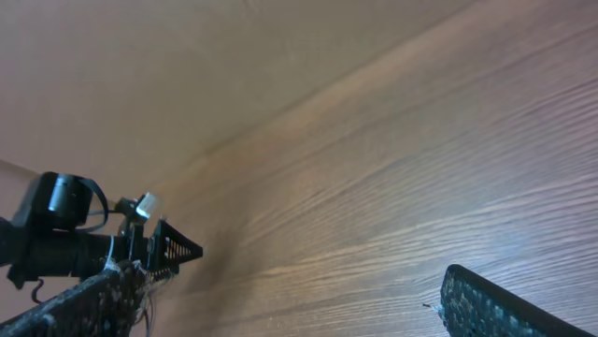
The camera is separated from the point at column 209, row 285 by 638 mm.
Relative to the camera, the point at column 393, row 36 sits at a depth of 610 mm.
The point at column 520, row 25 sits 488 mm from the camera.
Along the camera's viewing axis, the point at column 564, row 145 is 385 mm out.
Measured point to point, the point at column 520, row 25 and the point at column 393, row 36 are 210 mm apart.
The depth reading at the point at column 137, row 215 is 458 mm.
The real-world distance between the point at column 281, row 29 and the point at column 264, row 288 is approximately 489 mm.
